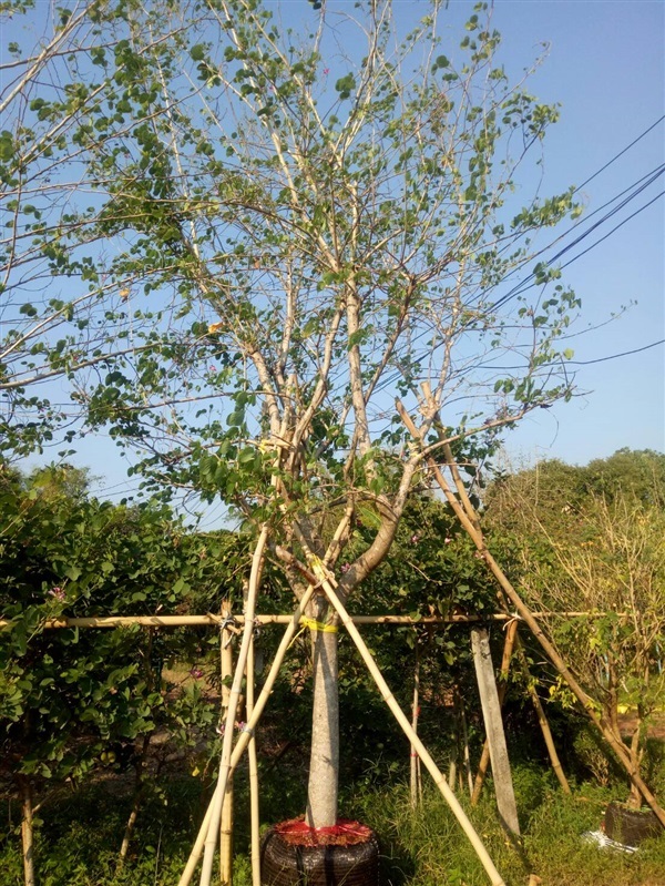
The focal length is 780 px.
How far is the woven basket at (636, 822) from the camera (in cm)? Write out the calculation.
Edges: (603, 819), (662, 832)
True size ≈ 38.5 cm
Size in the image = √((662 - 603)² + (832 - 819)²) = 60 px
Depth = focal length · true size / size in the image = 780 · 38.5 / 60 = 500.5 cm
